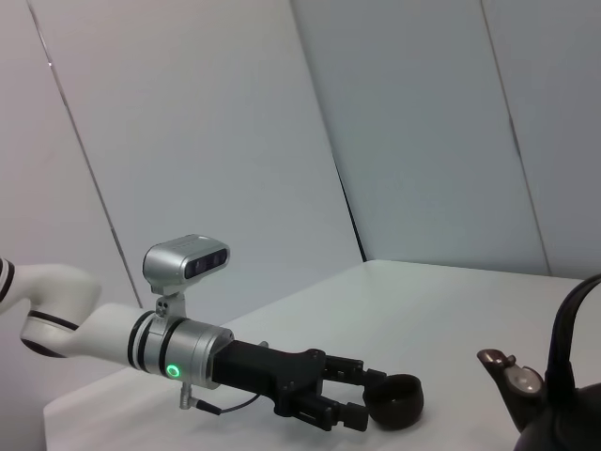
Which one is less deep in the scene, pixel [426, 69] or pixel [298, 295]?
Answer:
Pixel [426, 69].
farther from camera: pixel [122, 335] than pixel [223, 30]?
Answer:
Nope.
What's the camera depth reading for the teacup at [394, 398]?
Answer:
~49.3 centimeters.
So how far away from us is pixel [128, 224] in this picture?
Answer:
~86.8 centimeters.
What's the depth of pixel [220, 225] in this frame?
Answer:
~93.6 centimeters.
